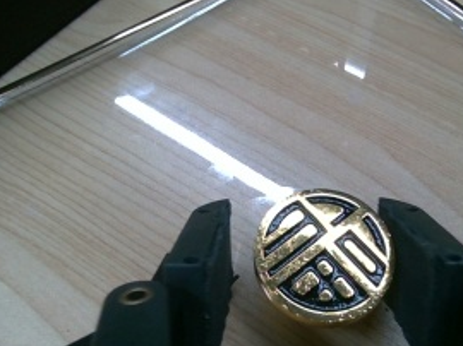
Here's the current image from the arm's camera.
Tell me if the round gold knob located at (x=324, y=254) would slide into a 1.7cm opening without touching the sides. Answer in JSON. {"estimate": false}
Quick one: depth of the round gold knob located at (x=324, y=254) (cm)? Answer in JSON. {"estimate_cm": 8.3}
